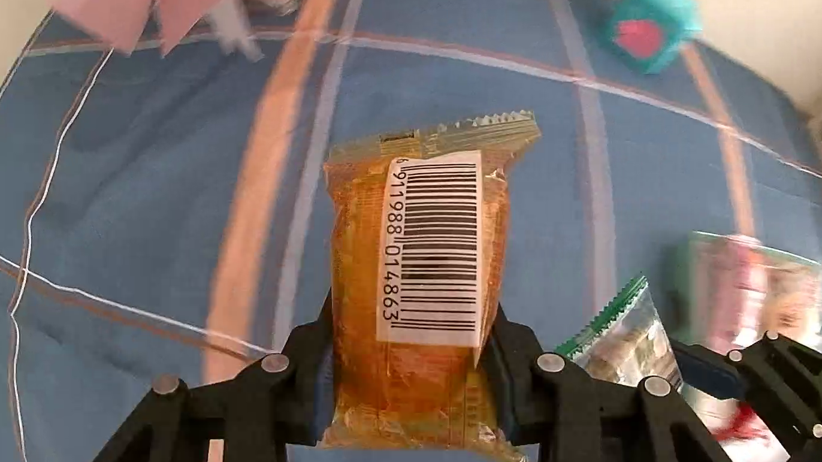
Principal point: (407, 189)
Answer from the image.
Measured from the camera, what are the coordinates of the barcode along x right, y up, z backward? Please use inches. (0.2, -0.6, -3.2)
